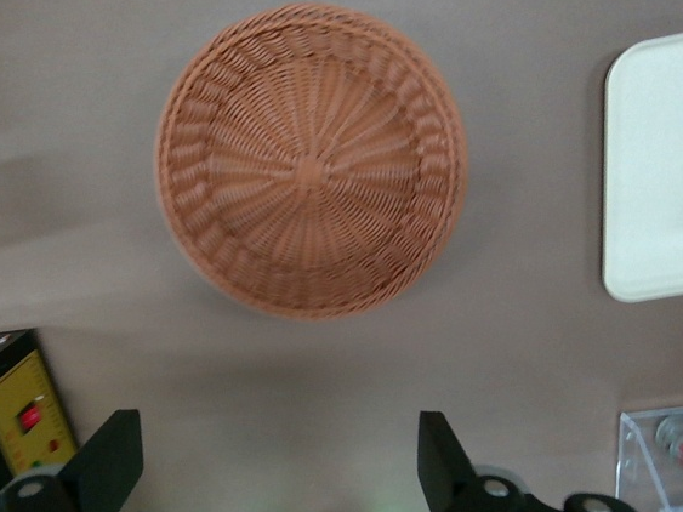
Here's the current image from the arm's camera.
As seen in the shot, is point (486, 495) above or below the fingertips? Below.
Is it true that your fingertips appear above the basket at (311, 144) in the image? No.
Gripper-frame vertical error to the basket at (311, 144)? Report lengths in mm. 122 mm up.
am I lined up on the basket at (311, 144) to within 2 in No.
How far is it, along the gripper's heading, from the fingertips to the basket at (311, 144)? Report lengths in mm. About 338 mm.
